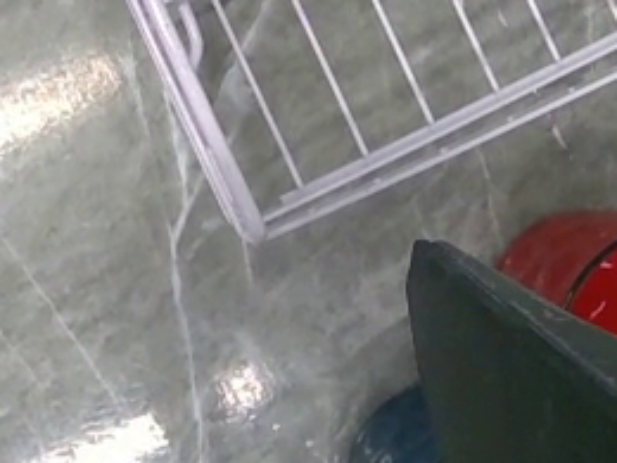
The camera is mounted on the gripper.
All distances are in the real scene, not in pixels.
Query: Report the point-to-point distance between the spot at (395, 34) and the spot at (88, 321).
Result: ~6.8 inches
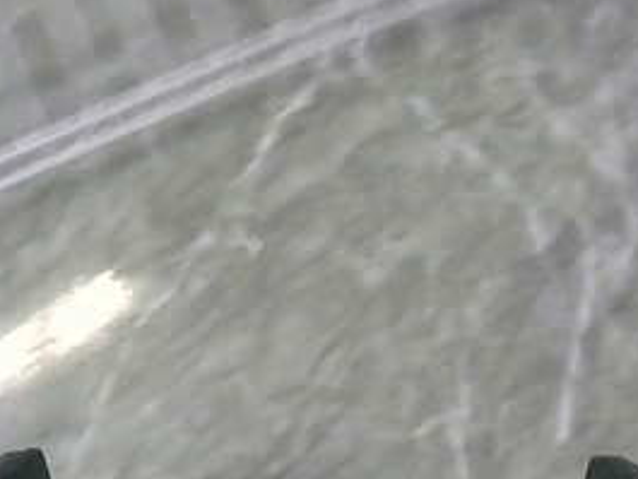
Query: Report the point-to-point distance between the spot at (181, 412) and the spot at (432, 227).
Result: ~5.3 inches
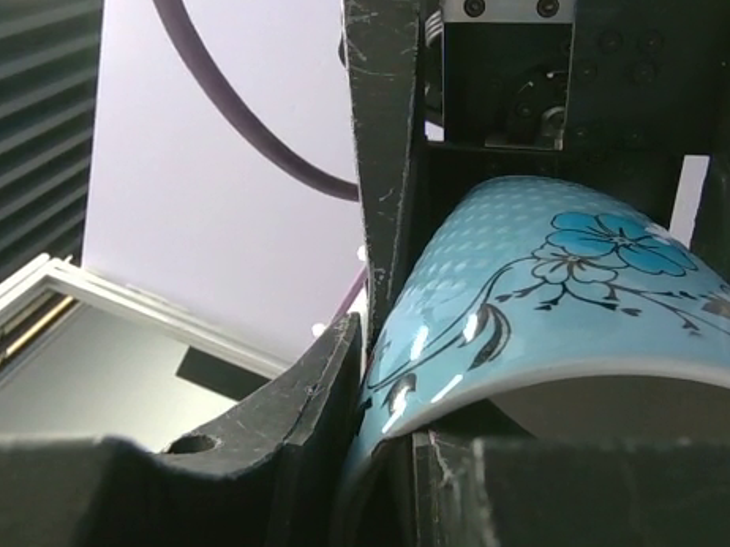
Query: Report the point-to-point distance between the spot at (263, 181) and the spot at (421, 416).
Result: ~27.6 inches
